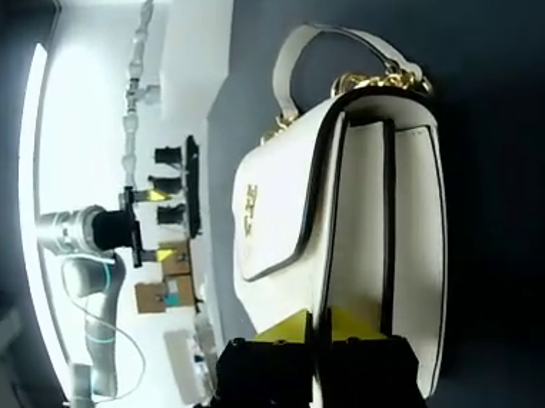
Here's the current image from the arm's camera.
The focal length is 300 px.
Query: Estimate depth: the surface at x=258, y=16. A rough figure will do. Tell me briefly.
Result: Measured from the camera, the surface at x=258, y=16 is 39 cm away.
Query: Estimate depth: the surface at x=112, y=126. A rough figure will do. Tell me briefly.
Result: Measured from the camera, the surface at x=112, y=126 is 275 cm away.
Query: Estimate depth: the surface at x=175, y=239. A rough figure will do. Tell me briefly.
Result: Measured from the camera, the surface at x=175, y=239 is 281 cm away.
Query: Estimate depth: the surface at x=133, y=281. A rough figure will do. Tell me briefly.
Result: Measured from the camera, the surface at x=133, y=281 is 288 cm away.
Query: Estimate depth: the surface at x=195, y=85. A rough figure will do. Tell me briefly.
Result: Measured from the camera, the surface at x=195, y=85 is 61 cm away.
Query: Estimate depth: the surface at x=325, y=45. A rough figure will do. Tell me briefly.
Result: Measured from the camera, the surface at x=325, y=45 is 22 cm away.
